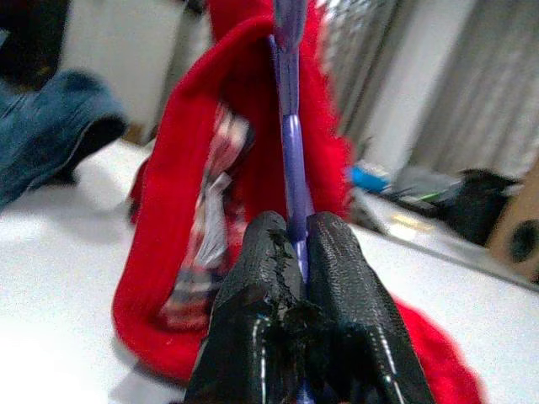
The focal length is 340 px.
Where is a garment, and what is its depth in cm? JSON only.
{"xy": [55, 125], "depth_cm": 35.3}
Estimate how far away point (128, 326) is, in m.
0.187
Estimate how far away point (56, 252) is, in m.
0.279
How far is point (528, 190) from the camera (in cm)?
93.3
